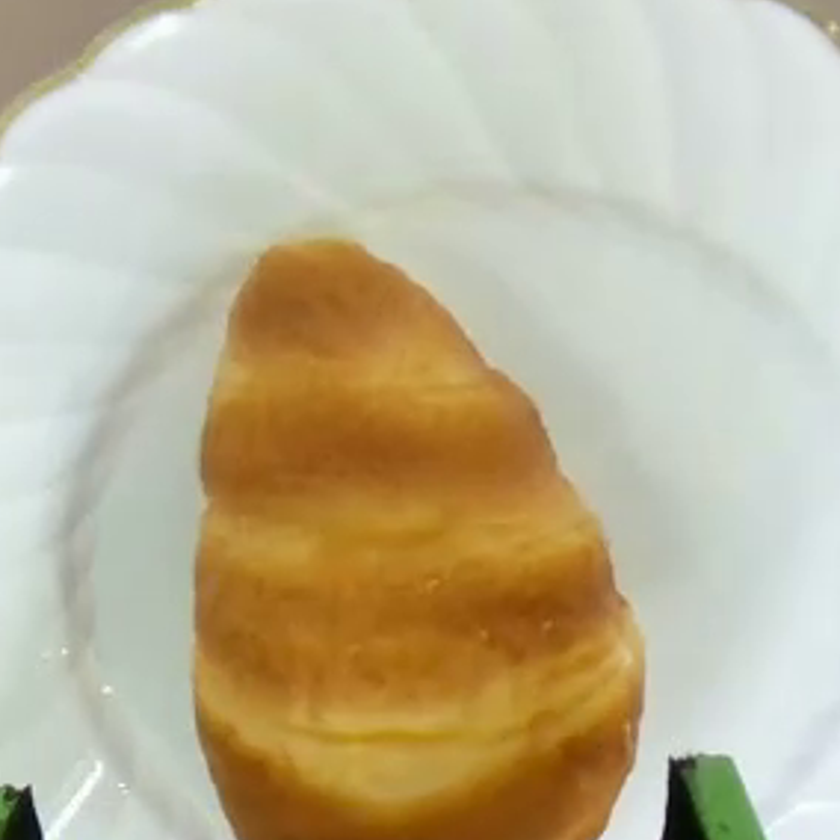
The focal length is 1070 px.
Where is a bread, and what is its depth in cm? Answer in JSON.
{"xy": [409, 640], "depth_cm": 13.7}
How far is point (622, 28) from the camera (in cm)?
13.3
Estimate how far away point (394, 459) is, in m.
0.14
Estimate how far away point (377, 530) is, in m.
0.14
